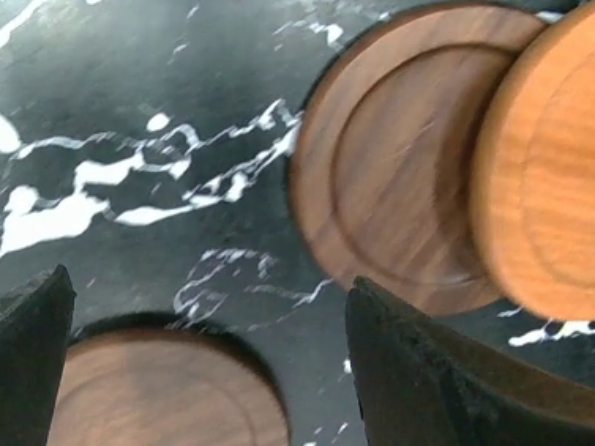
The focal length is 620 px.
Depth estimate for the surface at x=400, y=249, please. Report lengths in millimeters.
Approximately 183 mm.
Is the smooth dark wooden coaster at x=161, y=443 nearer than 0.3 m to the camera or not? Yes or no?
Yes.
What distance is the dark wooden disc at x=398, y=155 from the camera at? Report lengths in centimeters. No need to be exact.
Approximately 17 cm.
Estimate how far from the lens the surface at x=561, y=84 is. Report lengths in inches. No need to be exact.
Approximately 6 in.
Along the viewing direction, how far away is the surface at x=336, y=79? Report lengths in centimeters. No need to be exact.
Approximately 16 cm.
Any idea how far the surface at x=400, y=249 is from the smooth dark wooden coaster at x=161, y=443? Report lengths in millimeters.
Approximately 95 mm.
